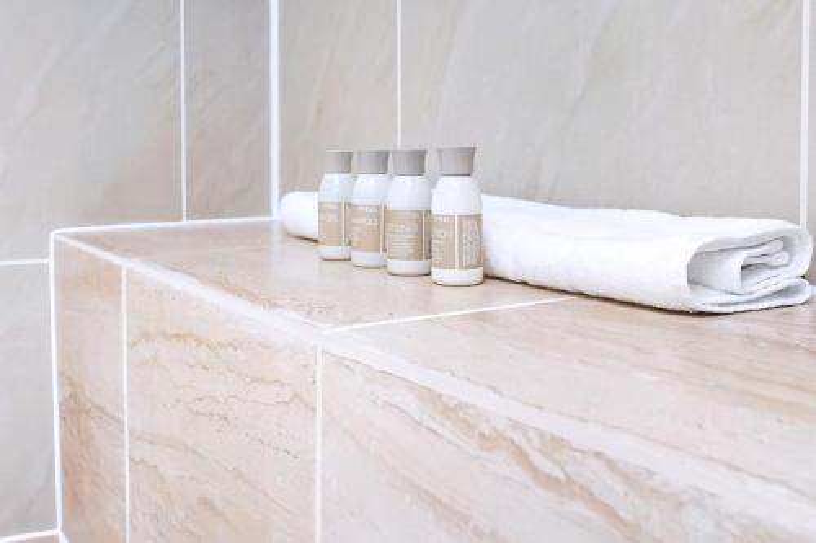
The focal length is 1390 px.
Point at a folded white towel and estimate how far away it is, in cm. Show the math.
Position in the image: (634, 251)
Endpoints: (281, 207), (805, 271)
Apparent size = sqrt((805 - 281)^2 + (271 - 207)^2) = 528 px
Actual size ≈ 35.1 cm
Distance = focal length * actual size / apparent size = 1390 * 35.1 / 528 = 92.4 cm
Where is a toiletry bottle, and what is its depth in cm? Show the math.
Position in the image: (456, 220)
Endpoints: (456, 147), (457, 286)
Apparent size = sqrt((457 - 456)^2 + (286 - 147)^2) = 139 px
Actual size ≈ 9.9 cm
Distance = focal length * actual size / apparent size = 1390 * 9.9 / 139 = 99.0 cm
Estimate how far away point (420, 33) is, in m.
1.310
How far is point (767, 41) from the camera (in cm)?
97.2
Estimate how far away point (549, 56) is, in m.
1.143
